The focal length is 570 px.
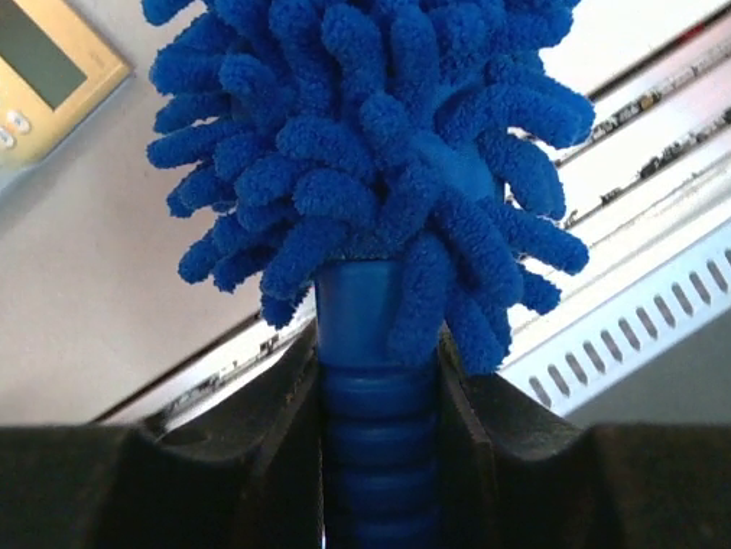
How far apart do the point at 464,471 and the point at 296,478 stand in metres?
0.024

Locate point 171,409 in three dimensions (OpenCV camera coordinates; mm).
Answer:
(-100, 69, 296)

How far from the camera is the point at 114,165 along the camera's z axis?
0.933 feet

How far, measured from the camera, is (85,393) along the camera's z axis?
0.967 feet

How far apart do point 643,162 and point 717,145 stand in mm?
39

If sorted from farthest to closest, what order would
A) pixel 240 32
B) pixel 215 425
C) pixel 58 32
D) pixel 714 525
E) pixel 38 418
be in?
pixel 38 418 → pixel 58 32 → pixel 240 32 → pixel 215 425 → pixel 714 525

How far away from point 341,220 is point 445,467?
0.164ft

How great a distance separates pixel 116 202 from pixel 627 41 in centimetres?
27.0

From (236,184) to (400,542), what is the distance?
7.2 centimetres

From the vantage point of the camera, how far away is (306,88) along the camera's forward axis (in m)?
0.099

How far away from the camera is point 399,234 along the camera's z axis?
9.8 cm

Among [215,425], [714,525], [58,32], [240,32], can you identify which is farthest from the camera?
[58,32]

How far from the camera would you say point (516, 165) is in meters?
0.106

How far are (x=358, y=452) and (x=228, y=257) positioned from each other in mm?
46

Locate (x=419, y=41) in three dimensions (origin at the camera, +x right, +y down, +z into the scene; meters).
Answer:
(0.009, -0.038, 0.092)

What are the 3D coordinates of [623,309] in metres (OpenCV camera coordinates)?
(0.133, 0.018, 0.288)

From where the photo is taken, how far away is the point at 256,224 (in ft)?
0.343

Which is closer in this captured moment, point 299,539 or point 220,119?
point 299,539

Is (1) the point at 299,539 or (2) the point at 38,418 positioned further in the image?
(2) the point at 38,418

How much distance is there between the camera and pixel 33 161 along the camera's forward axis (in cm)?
27.1

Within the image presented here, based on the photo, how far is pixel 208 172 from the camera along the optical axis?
0.367ft

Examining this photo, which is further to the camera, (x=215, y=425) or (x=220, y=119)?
(x=220, y=119)

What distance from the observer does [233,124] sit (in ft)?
0.362
